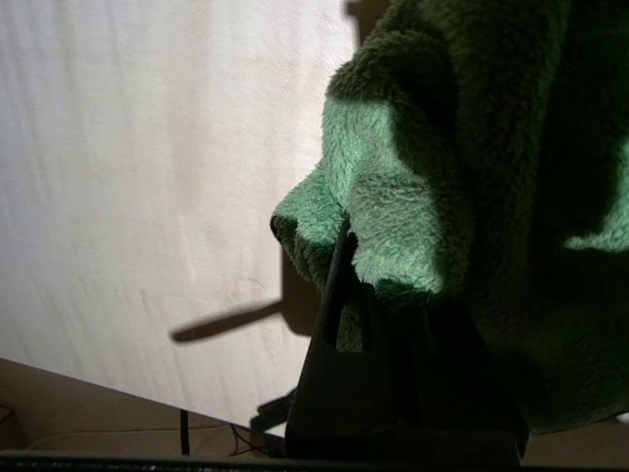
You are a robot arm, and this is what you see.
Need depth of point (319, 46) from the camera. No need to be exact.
0.12m
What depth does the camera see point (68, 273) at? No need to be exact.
0.20m
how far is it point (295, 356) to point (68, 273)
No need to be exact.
0.11m
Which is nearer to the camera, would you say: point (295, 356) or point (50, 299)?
Point (295, 356)
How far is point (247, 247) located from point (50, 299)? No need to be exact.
0.12m
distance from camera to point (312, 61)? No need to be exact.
0.12m
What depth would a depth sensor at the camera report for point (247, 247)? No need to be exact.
0.16m
